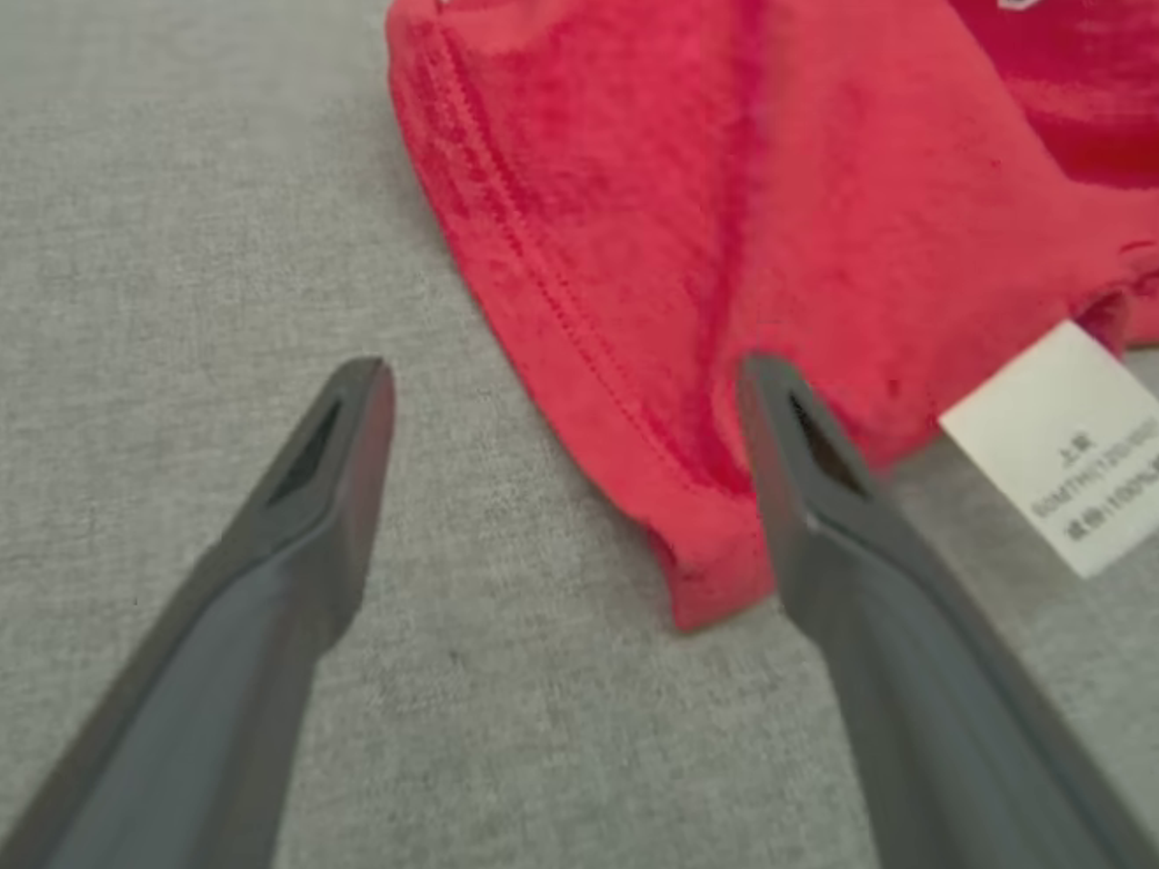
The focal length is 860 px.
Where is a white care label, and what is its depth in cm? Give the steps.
Location: (1068, 433)
Edge pixels: (1016, 505), (1144, 387)
Apparent size = √((1144 − 1016)² + (505 − 387)²) = 174 px
Real size ≈ 2.6 cm
Distance from the camera = focal length × real size ÷ apparent size = 860 × 2.6 ÷ 174 = 12.9 cm
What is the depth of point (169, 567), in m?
0.136
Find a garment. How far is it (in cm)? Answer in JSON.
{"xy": [841, 138], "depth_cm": 17.7}
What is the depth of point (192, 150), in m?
0.215
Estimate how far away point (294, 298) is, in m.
0.179
